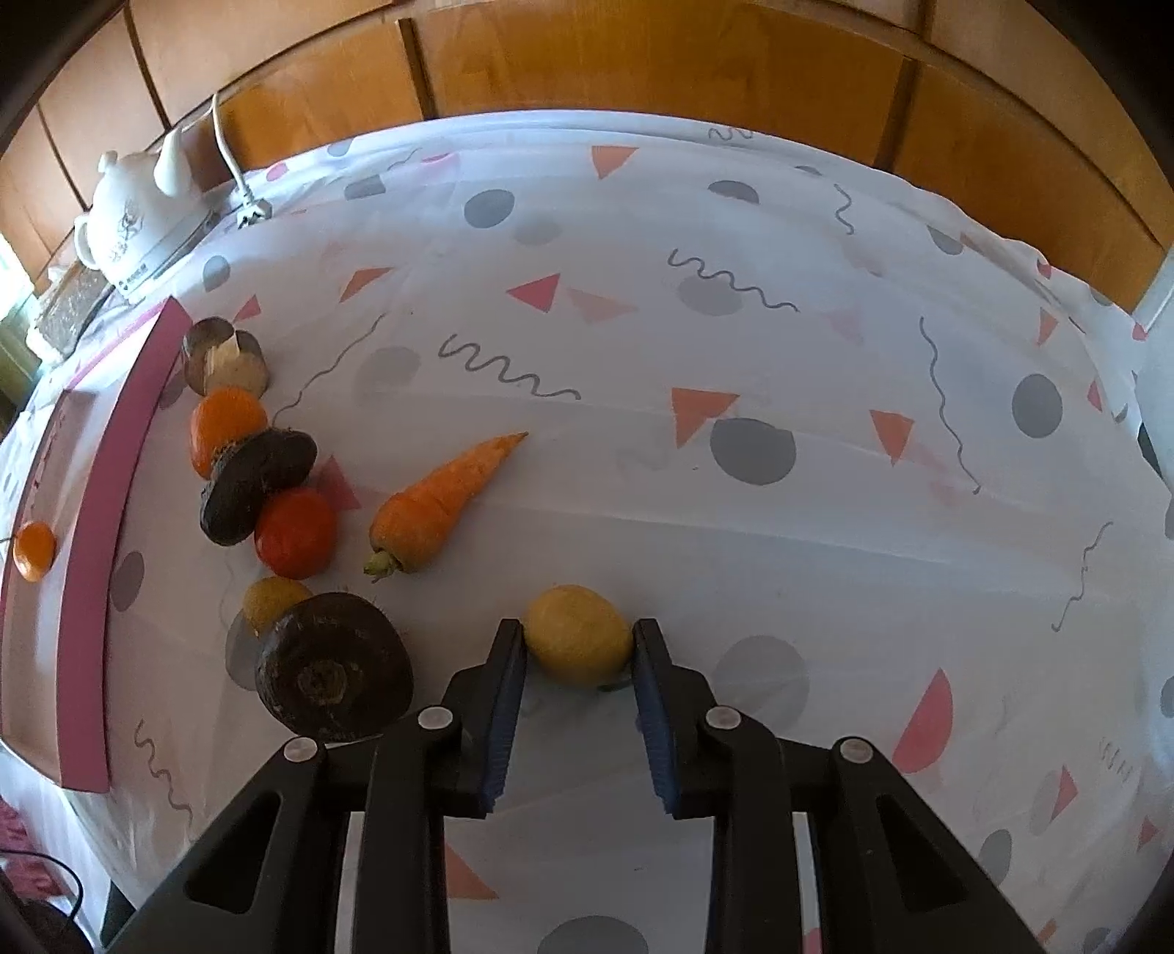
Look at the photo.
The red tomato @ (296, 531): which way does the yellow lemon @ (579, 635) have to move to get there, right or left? Left.
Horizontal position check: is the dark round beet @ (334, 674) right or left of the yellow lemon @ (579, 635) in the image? Left.
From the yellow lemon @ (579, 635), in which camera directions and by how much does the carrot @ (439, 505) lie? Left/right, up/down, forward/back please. 4.3 centimeters left / 3.2 centimeters up / 2.5 centimeters forward.
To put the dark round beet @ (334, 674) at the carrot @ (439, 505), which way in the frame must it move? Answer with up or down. Up.
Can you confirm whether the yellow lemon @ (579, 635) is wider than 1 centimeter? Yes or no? Yes.
